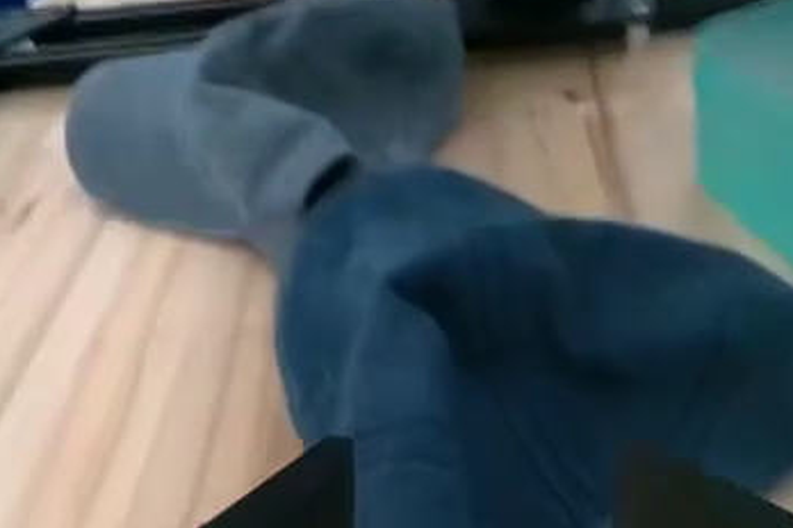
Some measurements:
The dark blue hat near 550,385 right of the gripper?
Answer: Yes
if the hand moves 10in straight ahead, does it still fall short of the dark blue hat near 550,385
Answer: No
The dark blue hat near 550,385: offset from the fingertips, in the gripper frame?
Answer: 1.3in right; 1.7in down; 5.3in forward
